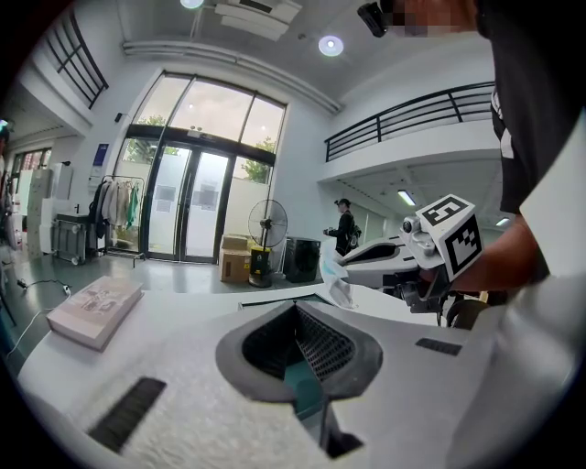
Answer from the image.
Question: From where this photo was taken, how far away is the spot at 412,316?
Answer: Close to 0.43 m.

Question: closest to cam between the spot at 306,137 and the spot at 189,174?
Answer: The spot at 189,174 is the nearer one.

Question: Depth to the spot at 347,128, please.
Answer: It's roughly 3.01 m from the lens.

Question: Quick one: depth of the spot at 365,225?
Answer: Around 5.15 m.

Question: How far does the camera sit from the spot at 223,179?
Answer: The spot at 223,179 sits about 2.77 m away.

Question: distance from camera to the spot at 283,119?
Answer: Around 3.25 m.

